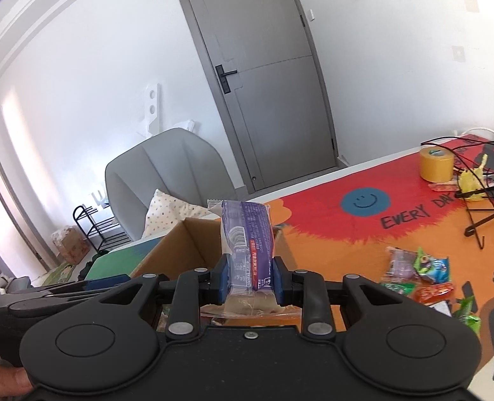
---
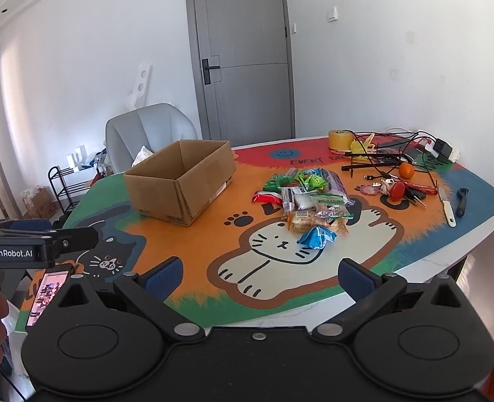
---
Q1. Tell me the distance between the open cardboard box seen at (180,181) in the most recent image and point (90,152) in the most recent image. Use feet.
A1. 7.1 ft.

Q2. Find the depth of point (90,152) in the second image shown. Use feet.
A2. 6.5 ft.

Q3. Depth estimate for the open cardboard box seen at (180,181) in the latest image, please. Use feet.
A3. 1.3 ft.

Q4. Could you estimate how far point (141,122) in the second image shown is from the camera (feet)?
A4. 3.6 ft.

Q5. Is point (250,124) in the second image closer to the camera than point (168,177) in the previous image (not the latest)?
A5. No.

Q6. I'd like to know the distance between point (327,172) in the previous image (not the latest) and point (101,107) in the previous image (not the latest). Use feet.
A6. 6.7 ft.

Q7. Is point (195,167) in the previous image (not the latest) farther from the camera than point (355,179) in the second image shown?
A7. Yes.

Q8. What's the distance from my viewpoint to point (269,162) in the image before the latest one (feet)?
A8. 6.6 ft.

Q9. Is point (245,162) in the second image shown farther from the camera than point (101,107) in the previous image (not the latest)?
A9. No.

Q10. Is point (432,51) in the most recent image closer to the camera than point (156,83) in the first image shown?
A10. Yes.

